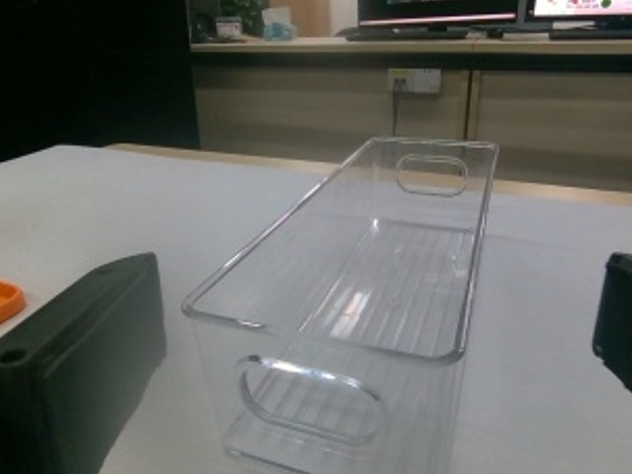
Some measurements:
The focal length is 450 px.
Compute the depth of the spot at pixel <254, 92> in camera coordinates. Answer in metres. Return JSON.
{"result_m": 1.691}
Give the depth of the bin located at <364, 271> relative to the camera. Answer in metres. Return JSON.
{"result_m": 0.323}
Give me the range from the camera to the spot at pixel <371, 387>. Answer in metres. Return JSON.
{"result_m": 0.146}
